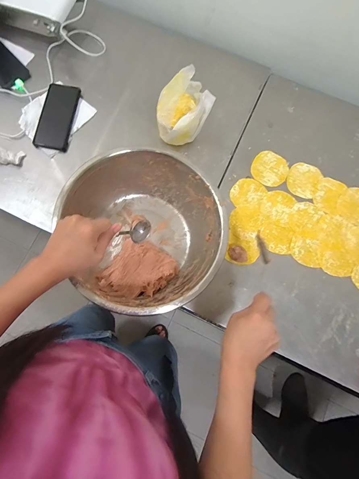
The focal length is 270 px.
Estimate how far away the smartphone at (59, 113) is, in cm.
63.7
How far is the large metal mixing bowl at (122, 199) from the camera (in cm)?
51.7
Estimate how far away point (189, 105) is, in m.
0.518
